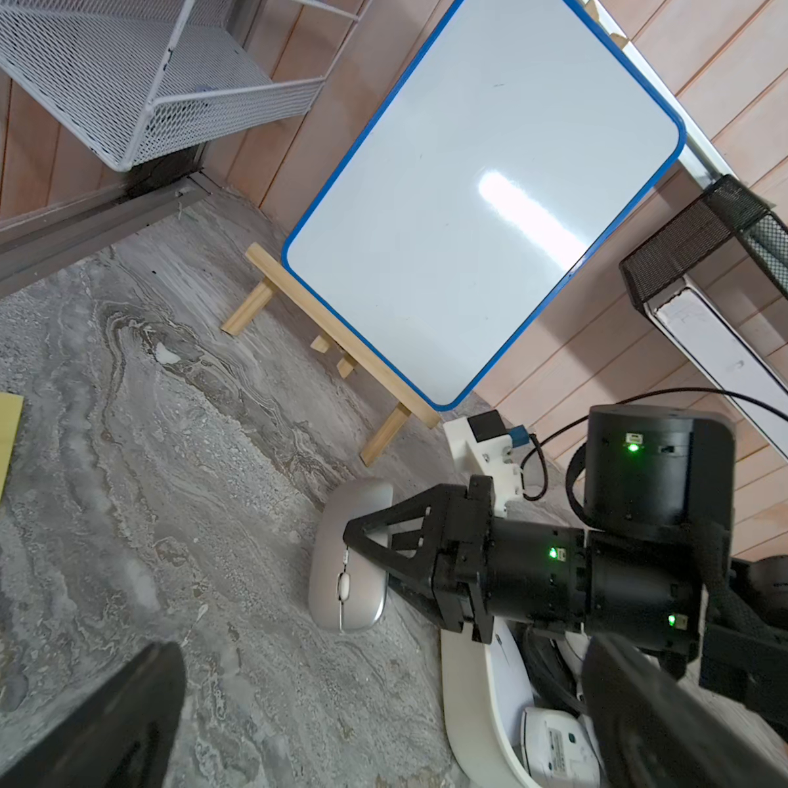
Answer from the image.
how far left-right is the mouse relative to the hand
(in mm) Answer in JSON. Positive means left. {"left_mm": 26}
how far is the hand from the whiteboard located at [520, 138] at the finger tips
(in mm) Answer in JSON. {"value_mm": 377}
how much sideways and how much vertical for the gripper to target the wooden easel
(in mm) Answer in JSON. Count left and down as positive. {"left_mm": 90, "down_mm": -2}
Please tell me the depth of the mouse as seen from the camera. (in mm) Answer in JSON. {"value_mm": 292}
